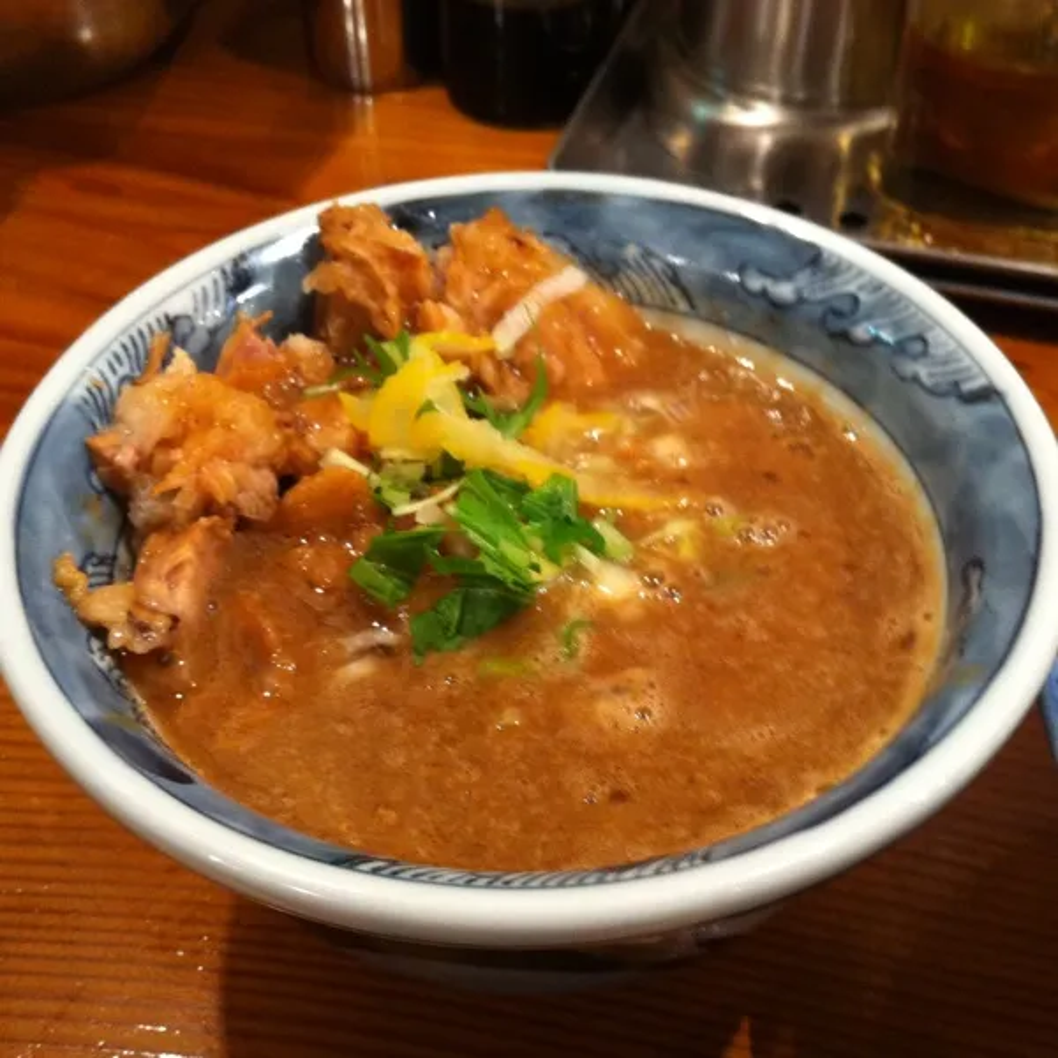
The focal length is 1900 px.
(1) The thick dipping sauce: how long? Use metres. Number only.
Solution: 0.113
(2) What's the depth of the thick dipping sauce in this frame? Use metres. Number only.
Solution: 0.279
